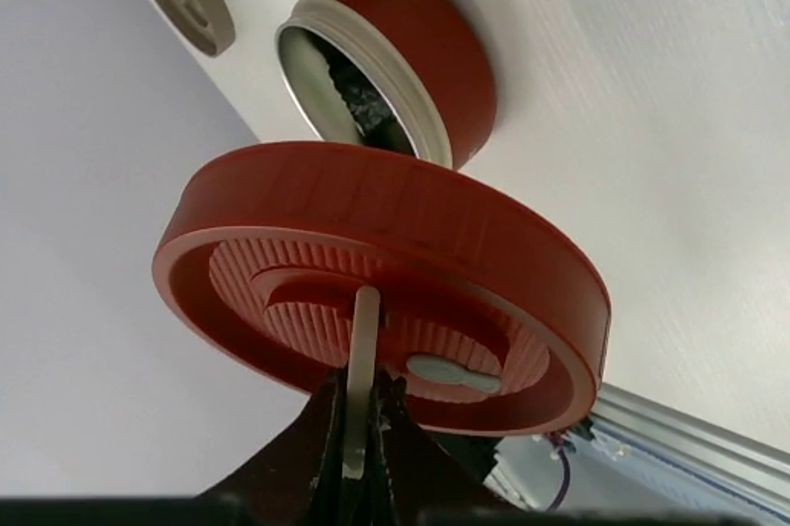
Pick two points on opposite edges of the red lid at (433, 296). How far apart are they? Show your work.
True size ≈ 10.1 cm
Edge pixels: (173, 217), (604, 348)
Apparent size = sqrt((604 - 173)^2 + (348 - 217)^2) = 450 px
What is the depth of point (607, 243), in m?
0.311
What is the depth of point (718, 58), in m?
0.188
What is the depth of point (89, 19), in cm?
66.3
